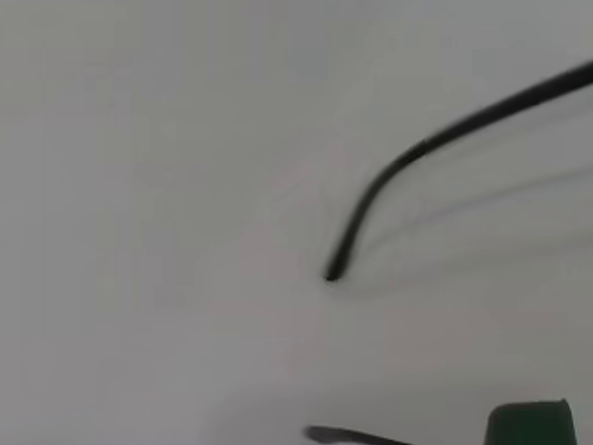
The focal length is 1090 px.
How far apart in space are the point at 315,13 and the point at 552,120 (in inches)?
4.72

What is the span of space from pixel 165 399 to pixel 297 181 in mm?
95

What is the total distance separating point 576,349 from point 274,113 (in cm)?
15.7

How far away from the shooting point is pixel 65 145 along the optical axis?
17.32 inches

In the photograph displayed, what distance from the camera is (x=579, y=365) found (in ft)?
1.03

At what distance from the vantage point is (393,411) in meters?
0.32

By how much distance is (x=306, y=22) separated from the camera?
44.8 cm

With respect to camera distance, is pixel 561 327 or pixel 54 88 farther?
pixel 54 88

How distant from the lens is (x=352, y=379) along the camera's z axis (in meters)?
0.33

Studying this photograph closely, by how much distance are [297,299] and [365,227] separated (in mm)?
35

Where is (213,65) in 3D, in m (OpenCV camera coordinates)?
(-0.034, -0.064, 0.446)

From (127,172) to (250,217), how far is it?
0.06 m

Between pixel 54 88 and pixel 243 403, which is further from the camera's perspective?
pixel 54 88

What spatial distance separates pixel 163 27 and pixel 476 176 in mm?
169

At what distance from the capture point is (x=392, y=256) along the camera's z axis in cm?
35.8

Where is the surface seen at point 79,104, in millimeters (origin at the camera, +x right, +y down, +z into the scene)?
(-90, -49, 454)

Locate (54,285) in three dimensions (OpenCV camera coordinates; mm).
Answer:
(-87, 23, 393)

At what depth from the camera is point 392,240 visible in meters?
0.36

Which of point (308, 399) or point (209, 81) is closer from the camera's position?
point (308, 399)

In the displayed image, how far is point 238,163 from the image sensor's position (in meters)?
0.41

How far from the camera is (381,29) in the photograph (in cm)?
43.1
